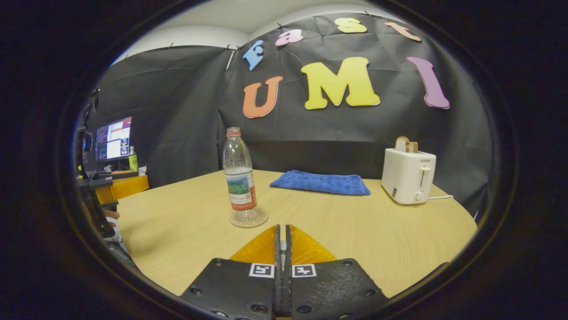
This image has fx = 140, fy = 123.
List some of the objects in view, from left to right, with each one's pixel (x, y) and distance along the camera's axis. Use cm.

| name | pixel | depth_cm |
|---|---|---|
| clear plastic bottle | [237, 161] | 26.9 |
| orange letter | [250, 110] | 84.2 |
| yellow letter | [352, 72] | 46.8 |
| blue towel | [353, 184] | 47.2 |

